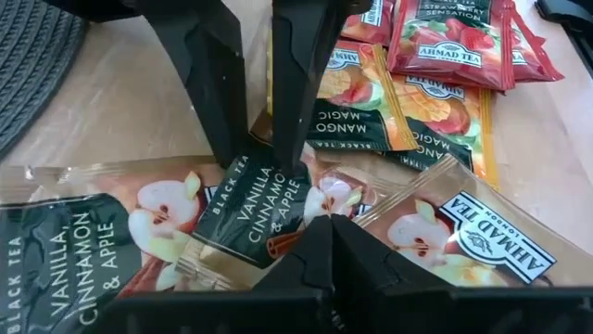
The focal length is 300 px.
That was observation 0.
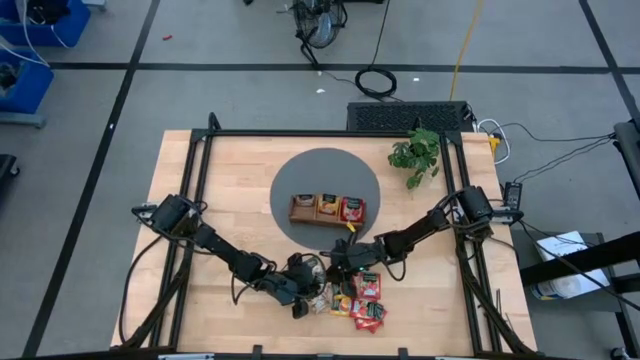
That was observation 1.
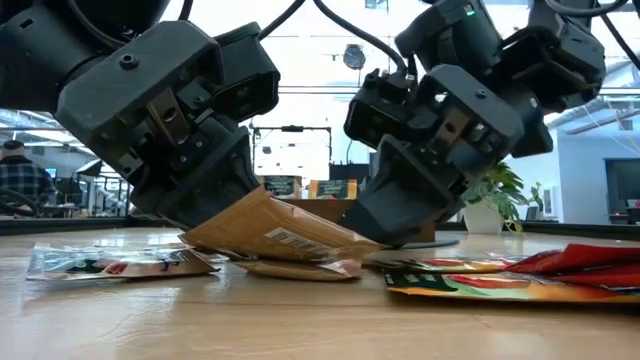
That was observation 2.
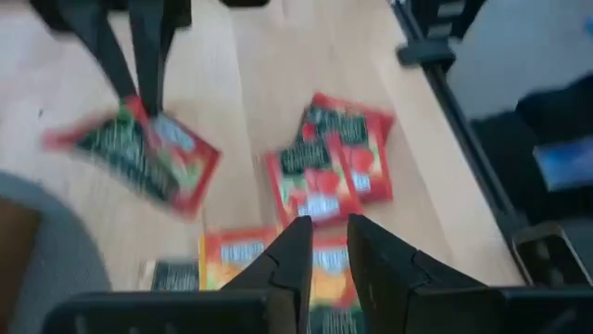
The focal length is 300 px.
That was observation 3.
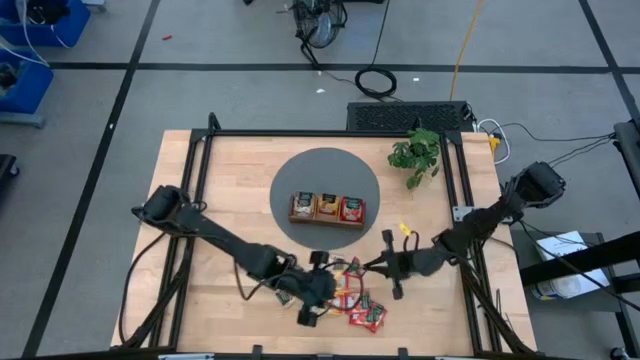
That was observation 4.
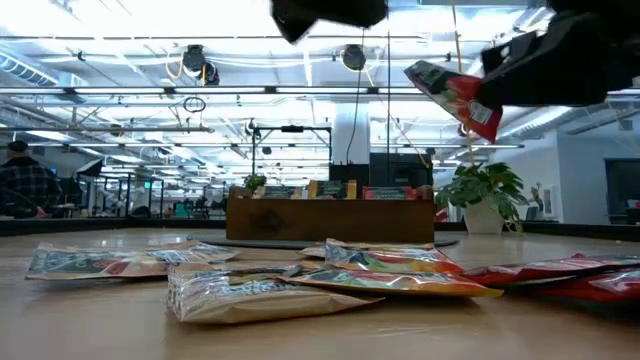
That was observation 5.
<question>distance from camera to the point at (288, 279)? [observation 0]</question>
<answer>6.2 cm.</answer>
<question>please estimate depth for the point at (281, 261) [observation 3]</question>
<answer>7.0 cm.</answer>
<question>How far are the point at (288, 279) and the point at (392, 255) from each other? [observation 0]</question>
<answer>2.7 cm.</answer>
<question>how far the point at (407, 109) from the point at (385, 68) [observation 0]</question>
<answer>2.7 cm.</answer>
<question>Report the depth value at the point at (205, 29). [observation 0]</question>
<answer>11.4 cm.</answer>
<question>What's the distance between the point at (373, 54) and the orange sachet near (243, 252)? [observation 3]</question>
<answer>23.9 cm.</answer>
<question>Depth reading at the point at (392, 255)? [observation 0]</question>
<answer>7.2 cm.</answer>
